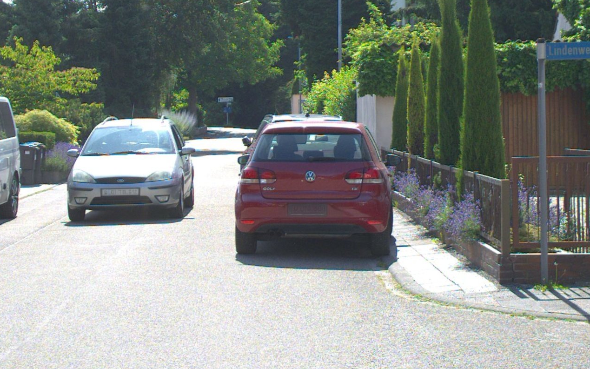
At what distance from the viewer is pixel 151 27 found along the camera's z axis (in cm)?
6249

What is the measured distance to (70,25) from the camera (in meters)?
59.0

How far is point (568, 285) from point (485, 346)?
3.47 meters

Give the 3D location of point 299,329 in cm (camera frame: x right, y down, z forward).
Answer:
(4, 105, 1167)

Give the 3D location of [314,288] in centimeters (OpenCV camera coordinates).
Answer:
(17, 94, 1449)

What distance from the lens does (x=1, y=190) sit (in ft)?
74.7

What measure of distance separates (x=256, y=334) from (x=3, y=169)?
39.7 ft

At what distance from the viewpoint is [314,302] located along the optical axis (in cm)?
1347

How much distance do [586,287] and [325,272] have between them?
2.93 m

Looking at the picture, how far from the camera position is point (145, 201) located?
23470 mm

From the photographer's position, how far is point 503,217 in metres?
15.1

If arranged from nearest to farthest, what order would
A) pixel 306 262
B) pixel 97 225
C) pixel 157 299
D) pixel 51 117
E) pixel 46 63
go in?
pixel 157 299 < pixel 306 262 < pixel 97 225 < pixel 51 117 < pixel 46 63

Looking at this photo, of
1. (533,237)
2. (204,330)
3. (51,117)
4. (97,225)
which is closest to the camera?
(204,330)

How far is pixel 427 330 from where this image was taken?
1175cm

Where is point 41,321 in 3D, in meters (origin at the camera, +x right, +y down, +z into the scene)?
(-1.93, 1.04, 12.11)

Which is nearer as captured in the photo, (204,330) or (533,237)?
(204,330)

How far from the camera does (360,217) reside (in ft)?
56.3

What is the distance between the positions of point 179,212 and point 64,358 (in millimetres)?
14591

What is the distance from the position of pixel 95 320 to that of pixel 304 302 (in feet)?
6.89

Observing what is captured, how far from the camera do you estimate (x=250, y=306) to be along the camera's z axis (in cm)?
1307

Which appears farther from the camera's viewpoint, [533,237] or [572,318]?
[533,237]

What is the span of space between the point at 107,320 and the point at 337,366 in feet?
9.25

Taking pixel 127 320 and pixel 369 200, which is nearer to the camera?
pixel 127 320
